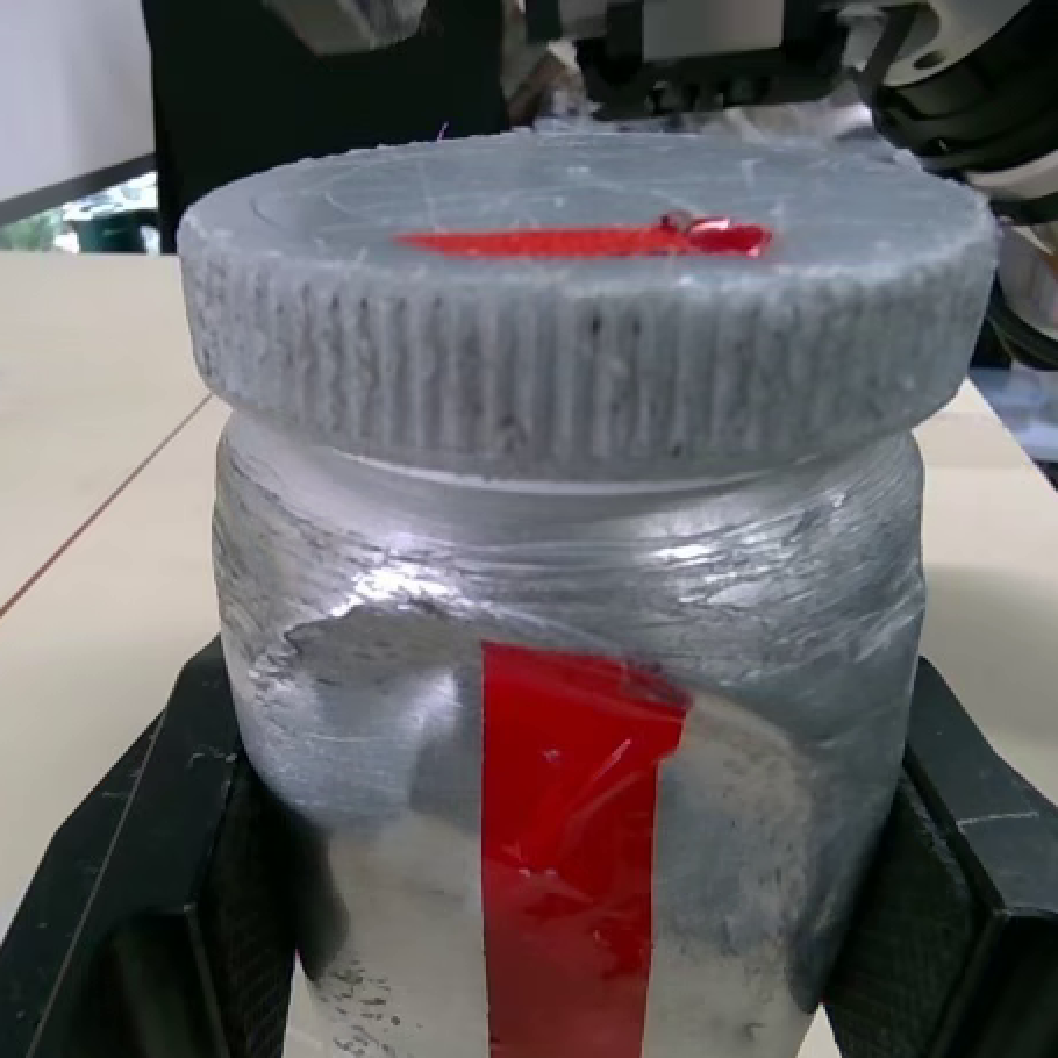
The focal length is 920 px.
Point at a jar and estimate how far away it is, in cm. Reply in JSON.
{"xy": [566, 535], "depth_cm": 5.2}
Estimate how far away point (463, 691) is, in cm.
5.6
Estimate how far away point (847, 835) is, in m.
0.062
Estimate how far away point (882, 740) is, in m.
0.061
